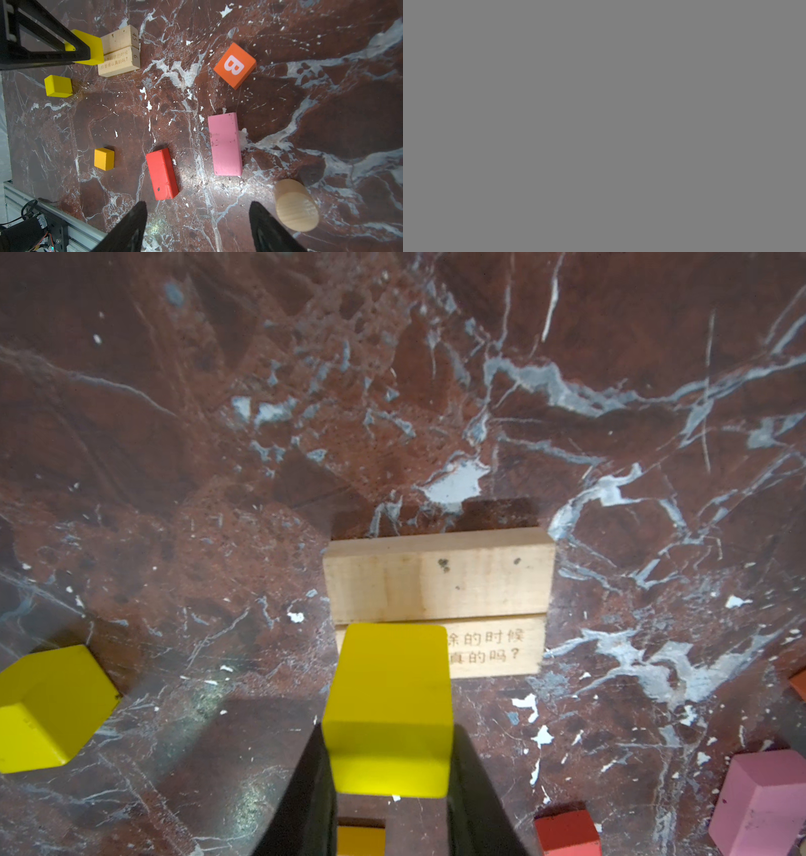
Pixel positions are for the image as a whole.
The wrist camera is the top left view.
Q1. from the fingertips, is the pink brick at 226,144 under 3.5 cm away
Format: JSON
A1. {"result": false}

